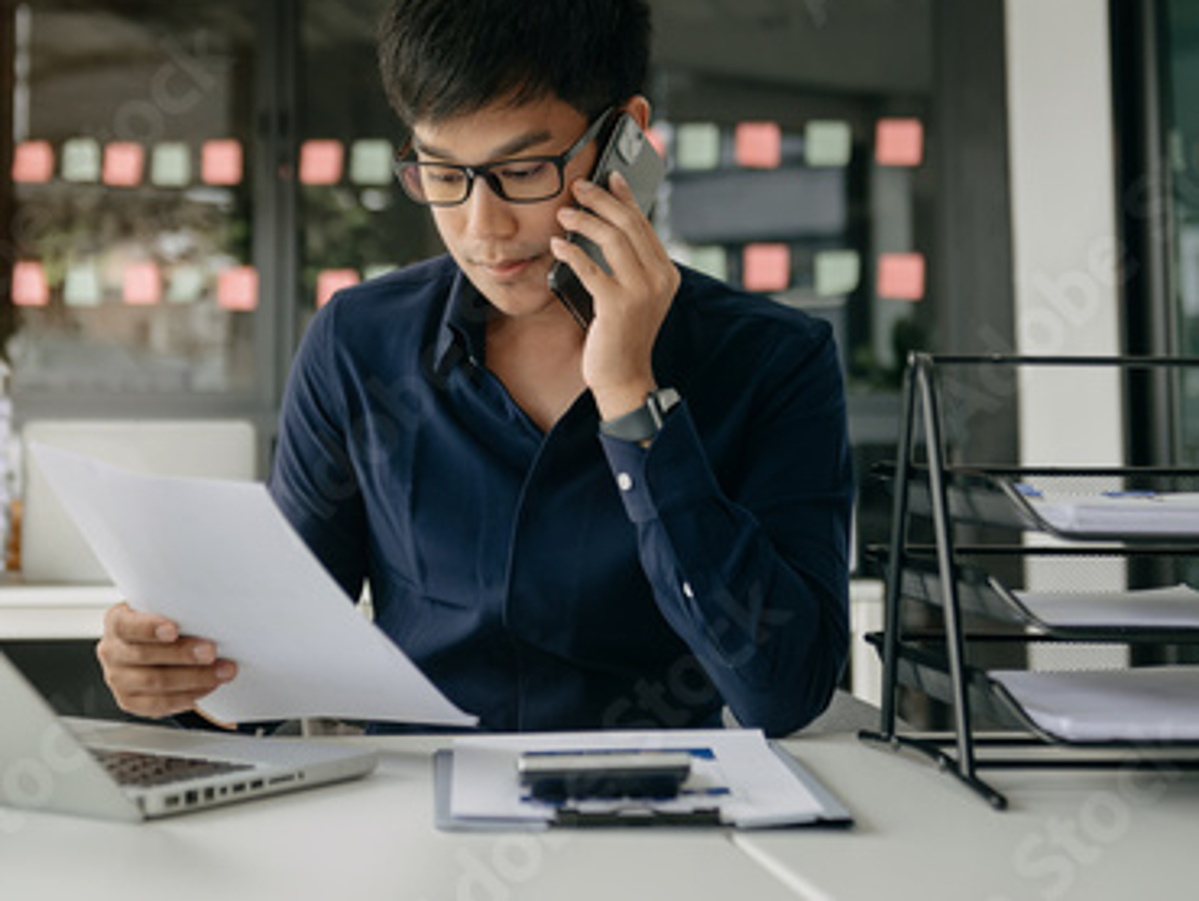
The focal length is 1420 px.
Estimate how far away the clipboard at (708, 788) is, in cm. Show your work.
Edges: (433, 783), (817, 778)
Actual size across the view ≈ 22.1 cm
Size in the image = sqrt((817 - 433)^2 + (783 - 778)^2) = 384 px
Distance = focal length * actual size / size in the image = 1420 * 22.1 / 384 = 81.7 cm
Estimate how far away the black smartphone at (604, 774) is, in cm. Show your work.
Edges: (518, 779), (691, 774)
Actual size across the view ≈ 10.3 cm
Size in the image = sqrt((691 - 518)^2 + (779 - 774)^2) = 173 px
Distance = focal length * actual size / size in the image = 1420 * 10.3 / 173 = 84.5 cm
